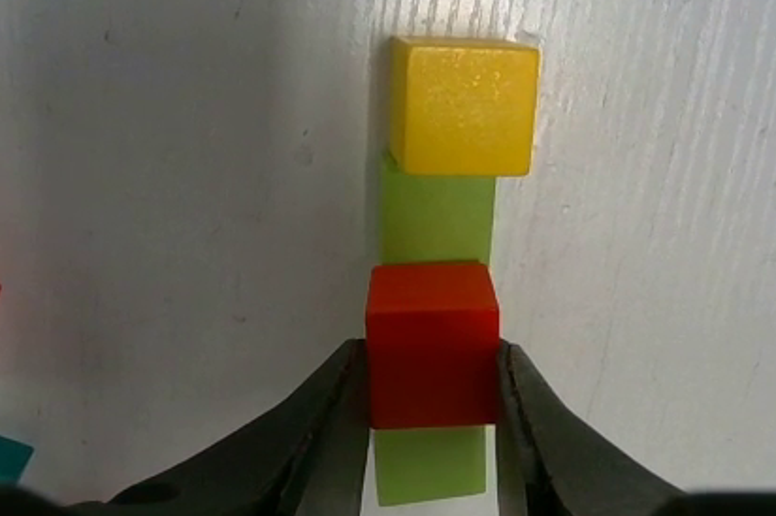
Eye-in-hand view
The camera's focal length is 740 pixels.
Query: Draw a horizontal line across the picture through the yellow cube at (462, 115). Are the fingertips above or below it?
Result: below
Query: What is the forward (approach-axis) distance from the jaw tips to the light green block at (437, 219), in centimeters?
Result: 2.6 cm
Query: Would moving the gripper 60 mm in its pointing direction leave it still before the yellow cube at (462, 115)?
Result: no
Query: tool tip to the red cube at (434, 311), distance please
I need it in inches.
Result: 0.6 in
